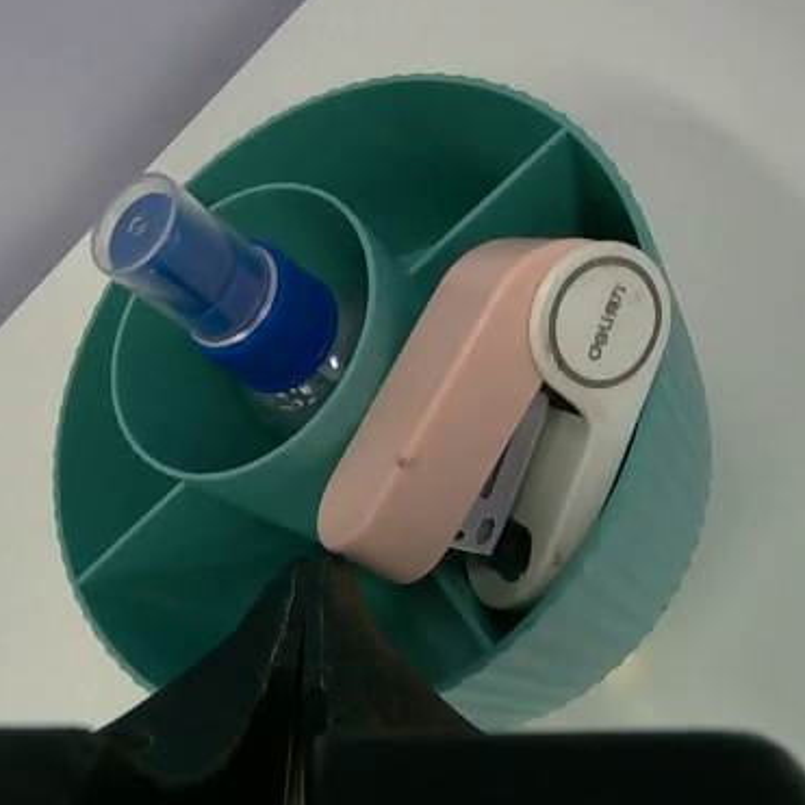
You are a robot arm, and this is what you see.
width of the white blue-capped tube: 0.7 in
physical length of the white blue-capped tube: 1.9 in
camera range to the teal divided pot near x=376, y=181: 8.5 in
